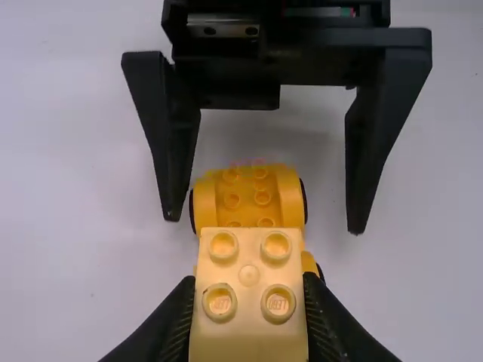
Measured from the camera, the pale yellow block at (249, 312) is 3.2 inches away.
